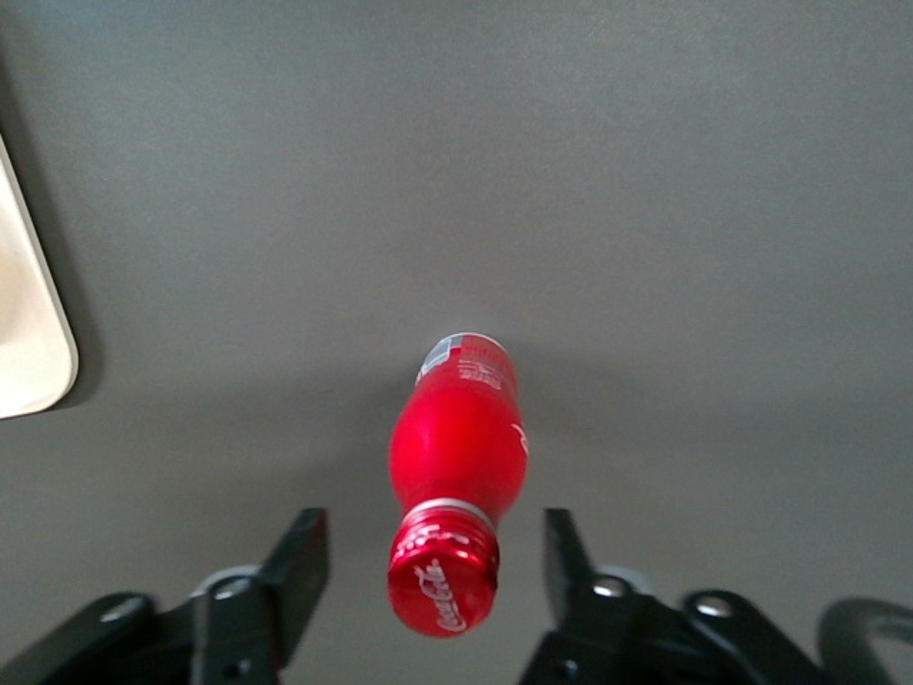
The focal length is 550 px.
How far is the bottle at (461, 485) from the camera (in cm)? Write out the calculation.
Physical span ≈ 4.3 cm
Opposite edges: (392, 484), (520, 486)
Apparent span = sqrt((520 - 392)^2 + (486 - 484)^2) = 128 px
Distance = focal length * physical span / apparent span = 550 * 4.3 / 128 = 18.5 cm
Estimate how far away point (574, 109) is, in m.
0.28
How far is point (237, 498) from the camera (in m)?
0.32
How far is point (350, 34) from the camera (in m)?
0.27
